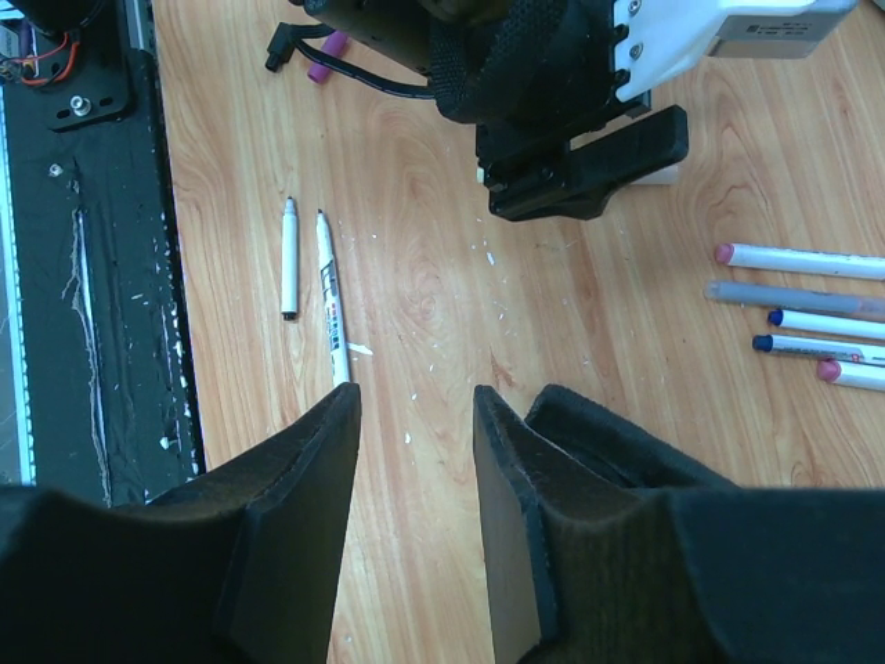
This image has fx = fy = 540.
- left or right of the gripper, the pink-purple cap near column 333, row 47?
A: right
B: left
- B
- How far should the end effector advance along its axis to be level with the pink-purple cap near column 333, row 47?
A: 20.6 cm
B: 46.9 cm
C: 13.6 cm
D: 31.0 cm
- D
